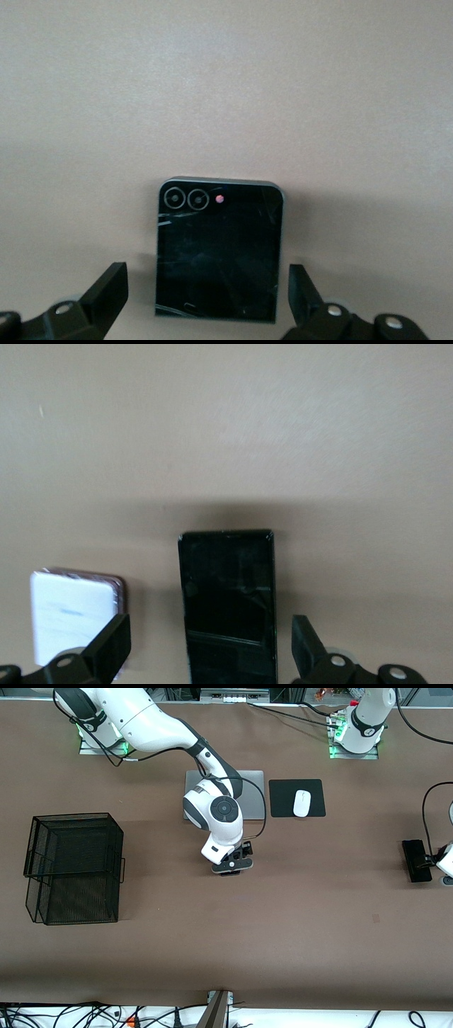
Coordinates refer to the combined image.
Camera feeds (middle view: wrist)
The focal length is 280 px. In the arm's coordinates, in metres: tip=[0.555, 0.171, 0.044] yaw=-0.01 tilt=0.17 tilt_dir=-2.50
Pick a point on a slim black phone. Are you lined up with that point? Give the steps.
Slim black phone: at (226, 603)
Going straight down, the gripper lands at: (219, 597)
Gap right in the image ≈ 0.005 m
Gap up in the image ≈ -0.004 m
Image right, in the arm's axes = (cos(yaw), sin(yaw)) = (cos(-0.01), sin(-0.01)) = (1.000, -0.010)
Image up, in the arm's axes = (-sin(yaw), cos(yaw)) = (0.010, 1.000)
Move = gap right * image right + gap up * image up = 0.005 * (1.000, -0.010) + (-0.004) * (0.010, 1.000) = (0.005, -0.004) m
Goal = tip + move = (0.555, 0.171) + (0.005, -0.004) = (0.560, 0.167) m
Length of the move = sqrt(0.005^2 + (-0.004)^2) = 0.006 m
Lined up (within 0.02 m)? 0.006 < 0.02, so yes
